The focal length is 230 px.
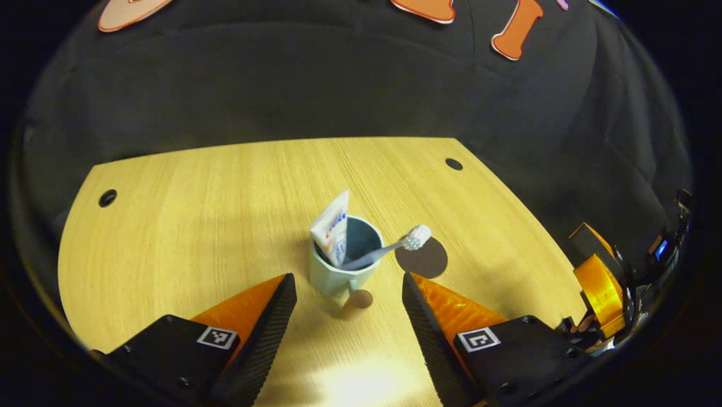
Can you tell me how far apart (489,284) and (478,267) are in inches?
1.71

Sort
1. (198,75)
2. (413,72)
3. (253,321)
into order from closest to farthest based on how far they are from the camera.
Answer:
(253,321) → (198,75) → (413,72)

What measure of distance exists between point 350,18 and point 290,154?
13.98 inches

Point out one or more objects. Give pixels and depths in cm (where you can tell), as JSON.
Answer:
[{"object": "toothbrush", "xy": [387, 248]}, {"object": "wooden desktop", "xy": [195, 227], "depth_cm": 31.0}, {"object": "white toothpaste tube", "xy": [332, 227]}, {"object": "dark round coaster", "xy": [422, 258], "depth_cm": 36.7}, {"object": "pale green cup", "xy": [343, 268]}]

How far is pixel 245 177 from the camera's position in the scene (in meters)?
0.414

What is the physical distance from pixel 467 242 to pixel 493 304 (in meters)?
0.154

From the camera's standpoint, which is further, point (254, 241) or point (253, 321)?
point (254, 241)

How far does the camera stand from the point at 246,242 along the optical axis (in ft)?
1.053

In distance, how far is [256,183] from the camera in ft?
1.347

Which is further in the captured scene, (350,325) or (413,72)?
(413,72)

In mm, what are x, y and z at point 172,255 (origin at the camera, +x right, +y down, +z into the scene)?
(-295, 101, 258)

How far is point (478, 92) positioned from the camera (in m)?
0.483

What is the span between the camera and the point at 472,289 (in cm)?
33.5

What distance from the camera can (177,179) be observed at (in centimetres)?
35.9

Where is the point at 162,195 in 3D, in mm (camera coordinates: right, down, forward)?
(-392, -10, 323)

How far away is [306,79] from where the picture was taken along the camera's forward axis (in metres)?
0.355

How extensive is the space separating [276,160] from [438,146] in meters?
0.490

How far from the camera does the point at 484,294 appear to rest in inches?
12.95
